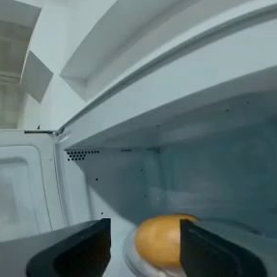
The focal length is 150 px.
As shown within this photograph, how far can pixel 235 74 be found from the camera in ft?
0.22

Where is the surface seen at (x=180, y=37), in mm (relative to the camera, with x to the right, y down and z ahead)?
(132, -330, 418)

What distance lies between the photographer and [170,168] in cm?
40.1

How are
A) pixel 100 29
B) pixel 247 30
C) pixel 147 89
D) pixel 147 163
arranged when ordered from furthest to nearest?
pixel 100 29, pixel 147 163, pixel 147 89, pixel 247 30

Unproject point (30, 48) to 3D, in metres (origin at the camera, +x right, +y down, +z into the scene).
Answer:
(-0.591, -0.500, 0.634)

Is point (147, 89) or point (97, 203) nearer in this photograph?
point (147, 89)

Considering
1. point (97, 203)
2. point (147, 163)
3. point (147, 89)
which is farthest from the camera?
point (147, 163)

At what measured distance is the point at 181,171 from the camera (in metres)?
0.38

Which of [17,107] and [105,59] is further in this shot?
[17,107]

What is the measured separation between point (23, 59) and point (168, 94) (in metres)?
3.27

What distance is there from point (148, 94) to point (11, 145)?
0.19m

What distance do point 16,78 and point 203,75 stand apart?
3507 millimetres

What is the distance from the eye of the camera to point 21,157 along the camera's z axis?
16.7 cm

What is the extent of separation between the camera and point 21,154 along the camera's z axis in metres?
0.17

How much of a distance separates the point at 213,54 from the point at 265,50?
2.9 centimetres

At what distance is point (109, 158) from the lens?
276 mm

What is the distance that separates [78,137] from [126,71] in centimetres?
49.9

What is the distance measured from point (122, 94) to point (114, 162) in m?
0.19

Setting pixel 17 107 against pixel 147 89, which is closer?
pixel 147 89

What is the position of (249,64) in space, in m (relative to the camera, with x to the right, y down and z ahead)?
(0.058, -0.041, 0.062)

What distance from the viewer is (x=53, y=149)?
7.87 inches

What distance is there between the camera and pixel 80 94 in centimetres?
79.8

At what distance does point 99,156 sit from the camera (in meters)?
0.26
